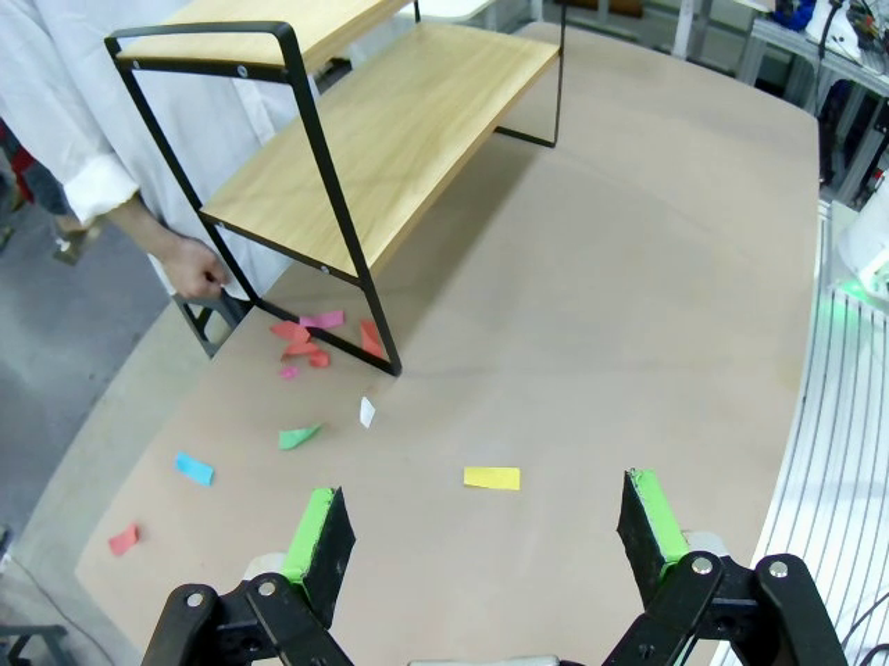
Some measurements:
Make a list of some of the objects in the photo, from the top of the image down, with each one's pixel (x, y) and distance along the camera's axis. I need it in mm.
pink paper piece: [334, 318], 550 mm
red paper piece: [292, 332], 542 mm
red paper piece: [370, 339], 532 mm
red paper piece: [299, 347], 532 mm
red paper piece: [320, 358], 524 mm
white paper piece: [367, 411], 487 mm
green paper piece: [289, 440], 476 mm
blue paper piece: [202, 473], 467 mm
yellow paper piece: [486, 477], 447 mm
red paper piece: [124, 541], 431 mm

